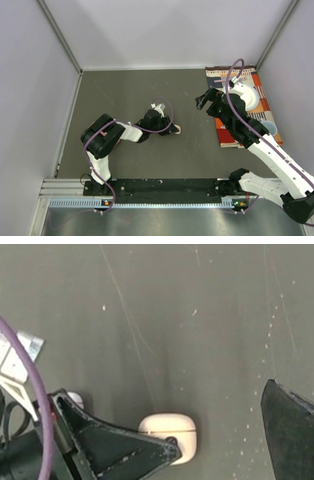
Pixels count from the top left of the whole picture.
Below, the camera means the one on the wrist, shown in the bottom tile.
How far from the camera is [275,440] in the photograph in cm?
13.9

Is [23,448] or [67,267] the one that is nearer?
[23,448]

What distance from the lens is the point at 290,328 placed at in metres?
0.394

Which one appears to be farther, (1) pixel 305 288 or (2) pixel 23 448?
(1) pixel 305 288

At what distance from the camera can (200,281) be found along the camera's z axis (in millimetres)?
445

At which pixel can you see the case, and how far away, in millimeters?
(171, 425), 402 millimeters

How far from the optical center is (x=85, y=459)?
355 mm

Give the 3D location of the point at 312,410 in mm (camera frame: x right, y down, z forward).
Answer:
(41, 13, 118)

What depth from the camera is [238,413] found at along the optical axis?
1.326ft

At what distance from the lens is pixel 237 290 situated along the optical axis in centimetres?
42.4

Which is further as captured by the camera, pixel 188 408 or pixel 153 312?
pixel 153 312

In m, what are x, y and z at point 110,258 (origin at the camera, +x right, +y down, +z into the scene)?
(-0.055, -0.120, 0.505)

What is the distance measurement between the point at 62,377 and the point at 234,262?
23.4 centimetres

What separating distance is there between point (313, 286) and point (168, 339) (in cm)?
14.9

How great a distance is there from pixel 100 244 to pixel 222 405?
245 mm

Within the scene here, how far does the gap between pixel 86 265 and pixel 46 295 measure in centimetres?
6.7

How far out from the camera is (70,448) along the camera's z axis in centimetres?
35.8

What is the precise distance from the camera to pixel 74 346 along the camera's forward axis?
508mm
